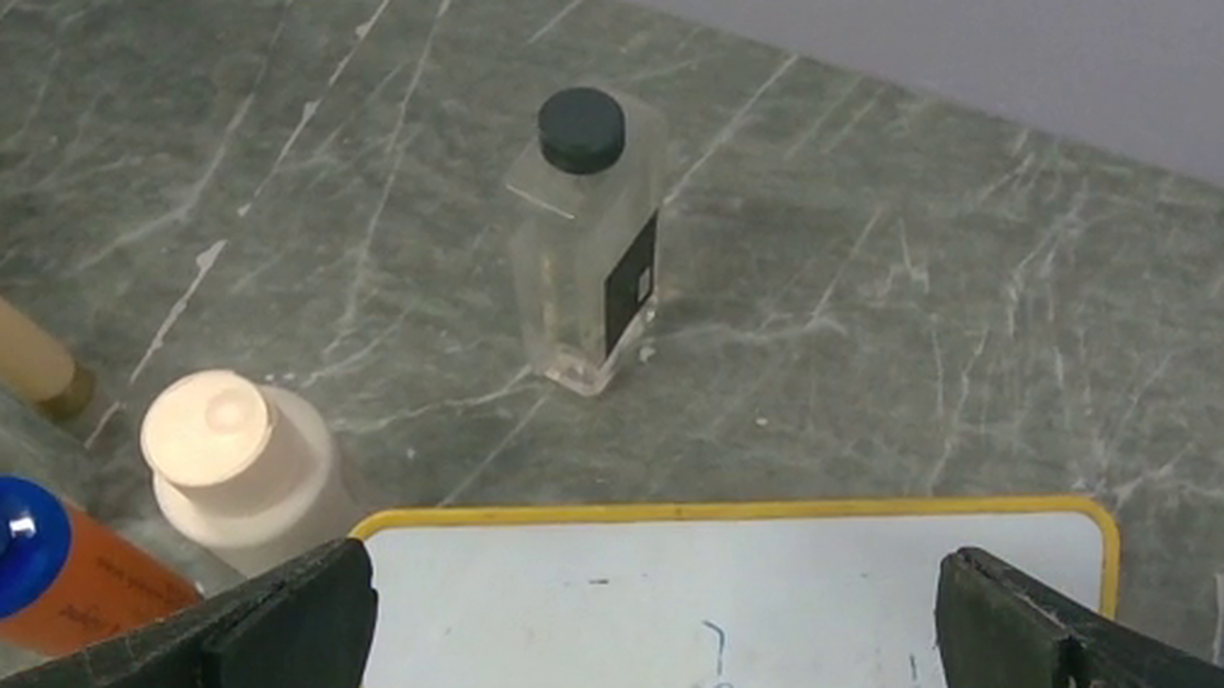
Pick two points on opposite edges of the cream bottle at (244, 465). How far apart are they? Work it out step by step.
Real size ≈ 6.9 cm
Endpoints: (159, 505), (326, 428)
Apparent size = √((326 − 159)² + (505 − 428)²) = 184 px
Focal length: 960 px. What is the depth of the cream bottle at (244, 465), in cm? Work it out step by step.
Depth = focal length × real size ÷ apparent size = 960 × 6.9 ÷ 184 = 36.0 cm
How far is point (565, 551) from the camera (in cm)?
35.7
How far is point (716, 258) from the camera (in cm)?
57.4
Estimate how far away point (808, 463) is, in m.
0.524
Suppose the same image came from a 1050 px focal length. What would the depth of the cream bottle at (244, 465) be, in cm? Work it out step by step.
Depth = focal length × real size ÷ apparent size = 1050 × 6.9 ÷ 184 = 39.4 cm
